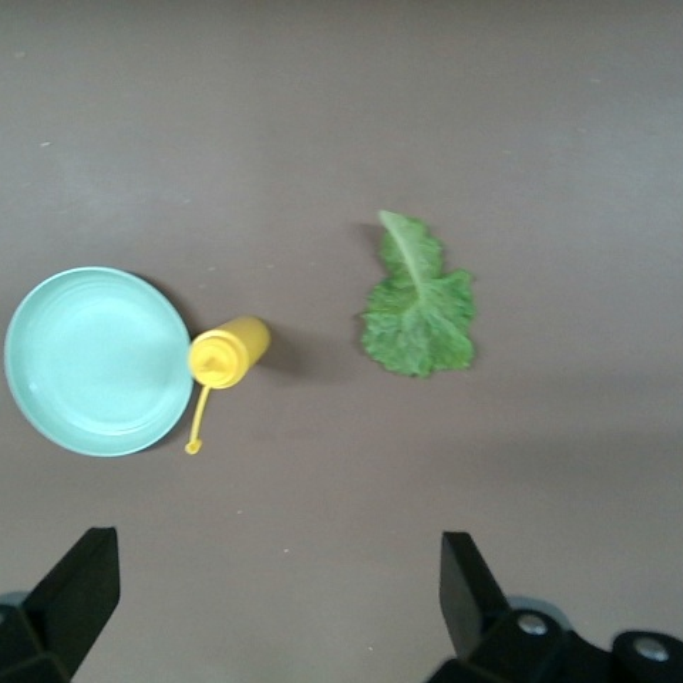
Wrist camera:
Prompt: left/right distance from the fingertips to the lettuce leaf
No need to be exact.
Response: 4 in to the right, roughly.

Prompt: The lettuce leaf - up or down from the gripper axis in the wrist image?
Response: The gripper should go up.

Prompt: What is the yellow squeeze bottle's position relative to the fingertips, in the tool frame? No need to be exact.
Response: That's 2 in to the left, 1 in up and 10 in forward.

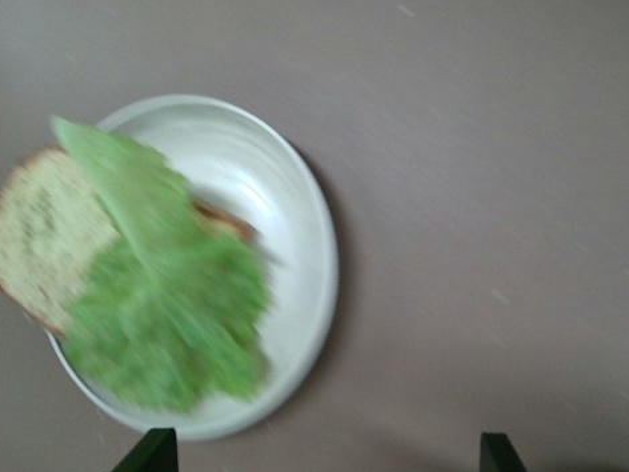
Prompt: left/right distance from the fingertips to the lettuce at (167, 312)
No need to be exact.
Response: 4 in to the left, roughly.

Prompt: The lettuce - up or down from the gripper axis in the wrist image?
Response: The gripper should go up.

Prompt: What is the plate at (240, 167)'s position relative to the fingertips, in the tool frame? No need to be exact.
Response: That's 3 in to the left, 4 in up and 6 in forward.

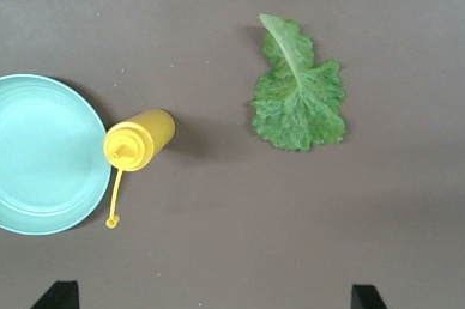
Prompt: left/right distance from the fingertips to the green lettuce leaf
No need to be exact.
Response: 3 in to the right, roughly.

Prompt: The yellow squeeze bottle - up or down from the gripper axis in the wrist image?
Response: The gripper should go up.

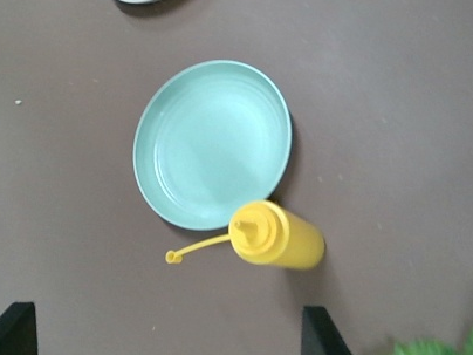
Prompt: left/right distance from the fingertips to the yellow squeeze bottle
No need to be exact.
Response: 2 in to the right, roughly.

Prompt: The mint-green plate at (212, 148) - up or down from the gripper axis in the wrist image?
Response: The gripper should go up.

